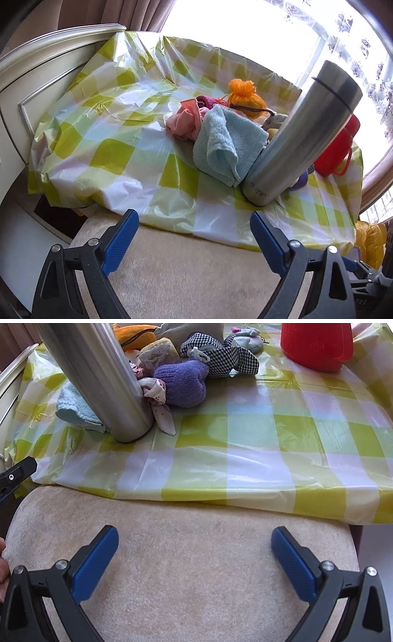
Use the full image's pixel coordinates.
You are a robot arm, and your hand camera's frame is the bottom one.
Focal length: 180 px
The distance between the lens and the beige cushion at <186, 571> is 4.6 in.
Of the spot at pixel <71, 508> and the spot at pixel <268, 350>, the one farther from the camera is the spot at pixel <268, 350>.
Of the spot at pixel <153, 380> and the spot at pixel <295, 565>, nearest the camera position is the spot at pixel <295, 565>.
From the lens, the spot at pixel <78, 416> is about 7.6 in away.
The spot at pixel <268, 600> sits 3.6 in from the camera.
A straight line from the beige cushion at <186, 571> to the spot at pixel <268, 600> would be 2.4 in long.
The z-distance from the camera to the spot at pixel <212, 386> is 9.2 in.
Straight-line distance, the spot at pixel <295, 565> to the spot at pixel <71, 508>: 8.5 in.
